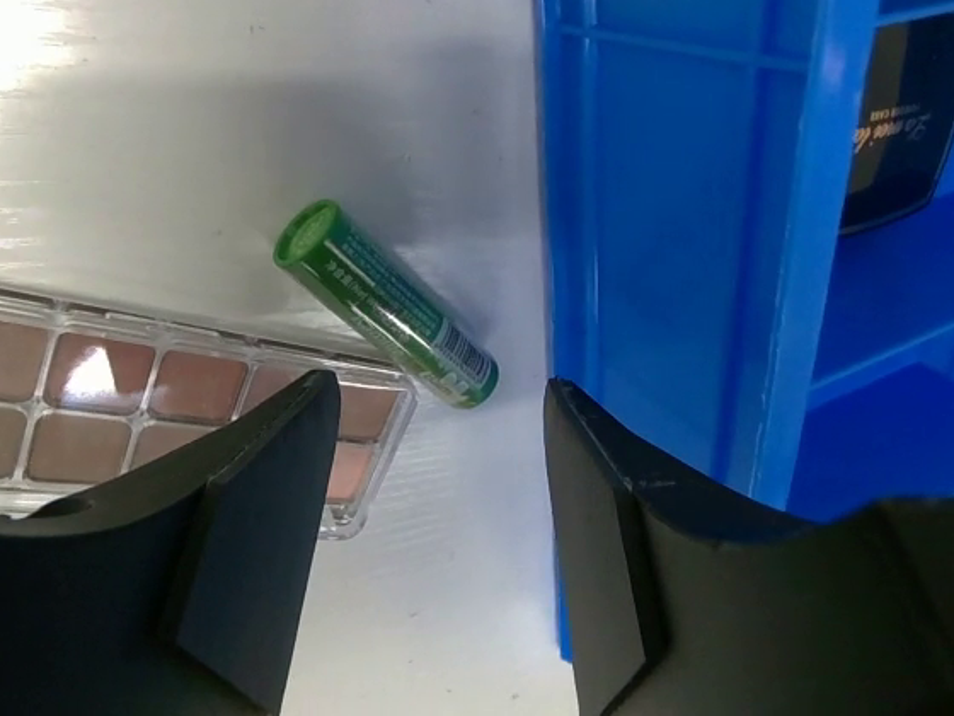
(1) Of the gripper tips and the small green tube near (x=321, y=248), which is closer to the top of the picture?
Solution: the small green tube near (x=321, y=248)
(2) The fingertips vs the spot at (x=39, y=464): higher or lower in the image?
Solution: higher
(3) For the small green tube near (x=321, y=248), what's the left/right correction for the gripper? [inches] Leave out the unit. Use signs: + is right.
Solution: -1.0
